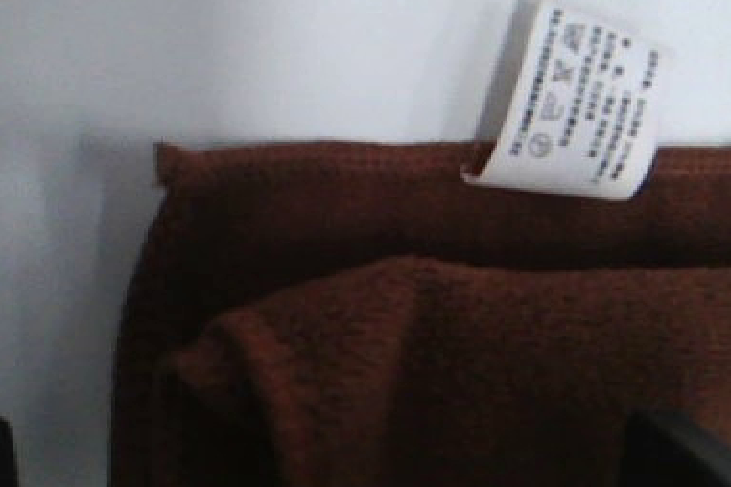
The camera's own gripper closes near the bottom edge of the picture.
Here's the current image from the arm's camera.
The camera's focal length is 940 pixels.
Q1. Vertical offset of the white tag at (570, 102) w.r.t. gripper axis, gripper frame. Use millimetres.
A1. Up by 36 millimeters.

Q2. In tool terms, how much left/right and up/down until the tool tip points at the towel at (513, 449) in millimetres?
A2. Right by 26 millimeters, up by 1 millimeter.

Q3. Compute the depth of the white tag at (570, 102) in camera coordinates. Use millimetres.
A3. 162 millimeters.

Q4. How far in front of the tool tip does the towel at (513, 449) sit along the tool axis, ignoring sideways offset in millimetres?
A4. 6 millimeters.

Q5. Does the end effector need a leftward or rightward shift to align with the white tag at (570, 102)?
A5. Right.

